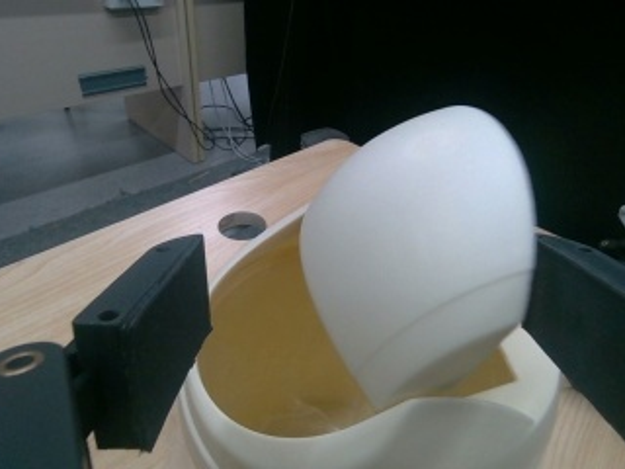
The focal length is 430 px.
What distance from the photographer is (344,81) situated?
4.597 ft

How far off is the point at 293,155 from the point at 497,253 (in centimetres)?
50.6

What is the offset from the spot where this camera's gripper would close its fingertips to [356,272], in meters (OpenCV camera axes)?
(0.000, 0.002, -0.004)

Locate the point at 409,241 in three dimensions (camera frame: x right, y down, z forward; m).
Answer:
(0.023, 0.002, 0.101)

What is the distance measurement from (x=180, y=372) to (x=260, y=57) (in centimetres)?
145.6

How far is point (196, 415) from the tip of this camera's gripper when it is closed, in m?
0.069

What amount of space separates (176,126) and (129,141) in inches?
10.96

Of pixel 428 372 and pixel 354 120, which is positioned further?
pixel 354 120

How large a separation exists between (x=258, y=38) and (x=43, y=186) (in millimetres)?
925

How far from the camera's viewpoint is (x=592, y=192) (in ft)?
2.659

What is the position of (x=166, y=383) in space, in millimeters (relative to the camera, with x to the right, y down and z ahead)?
(-27, 28, 79)

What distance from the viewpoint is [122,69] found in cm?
136.6

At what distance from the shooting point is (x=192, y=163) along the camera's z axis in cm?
174.4

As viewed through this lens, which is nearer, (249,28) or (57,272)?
(57,272)

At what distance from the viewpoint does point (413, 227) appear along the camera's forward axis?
0.331 ft

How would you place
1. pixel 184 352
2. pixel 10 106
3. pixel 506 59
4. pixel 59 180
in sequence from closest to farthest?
1. pixel 184 352
2. pixel 506 59
3. pixel 10 106
4. pixel 59 180

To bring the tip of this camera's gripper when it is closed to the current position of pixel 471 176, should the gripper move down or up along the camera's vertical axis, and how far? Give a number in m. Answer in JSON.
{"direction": "up", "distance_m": 0.021}

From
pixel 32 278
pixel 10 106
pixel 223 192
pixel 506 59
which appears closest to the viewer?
pixel 32 278

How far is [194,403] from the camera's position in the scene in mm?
131

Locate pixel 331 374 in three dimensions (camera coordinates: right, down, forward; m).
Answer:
(0.011, 0.080, 0.244)

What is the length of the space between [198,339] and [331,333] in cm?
3.8

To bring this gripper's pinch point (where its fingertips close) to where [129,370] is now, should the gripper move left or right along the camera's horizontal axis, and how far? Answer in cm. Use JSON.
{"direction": "left", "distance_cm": 4.0}

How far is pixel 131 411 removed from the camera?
0.068 m

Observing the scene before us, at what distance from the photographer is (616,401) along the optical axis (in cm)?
7.2

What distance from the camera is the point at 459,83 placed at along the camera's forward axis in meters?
1.025

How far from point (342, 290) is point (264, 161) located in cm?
172.9

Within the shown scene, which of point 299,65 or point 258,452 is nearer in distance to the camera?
point 258,452
